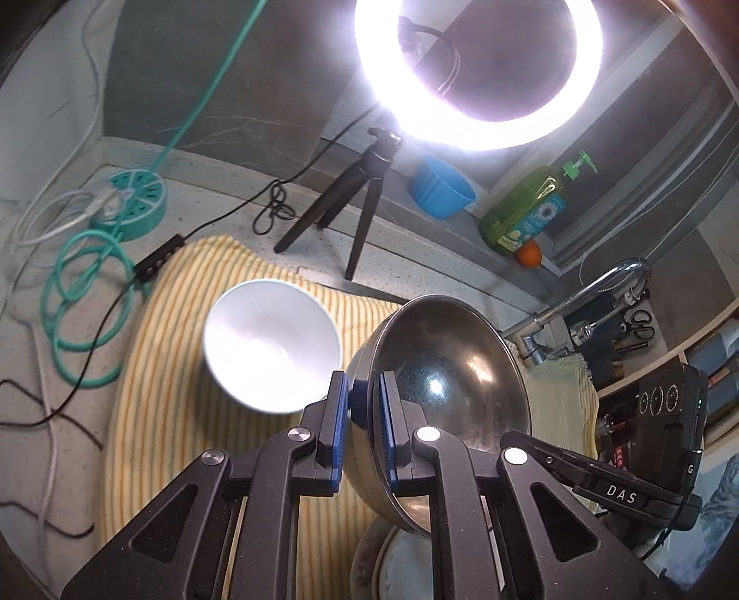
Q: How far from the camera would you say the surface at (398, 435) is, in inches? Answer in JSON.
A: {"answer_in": 3.1}
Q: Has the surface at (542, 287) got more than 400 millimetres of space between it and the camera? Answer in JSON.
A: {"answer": true}
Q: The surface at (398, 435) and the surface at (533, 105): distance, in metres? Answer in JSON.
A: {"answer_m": 0.329}
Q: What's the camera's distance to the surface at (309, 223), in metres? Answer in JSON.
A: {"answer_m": 0.329}
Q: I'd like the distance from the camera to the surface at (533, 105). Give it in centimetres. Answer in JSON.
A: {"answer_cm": 20.5}
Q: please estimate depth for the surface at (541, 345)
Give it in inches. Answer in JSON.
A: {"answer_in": 24.8}
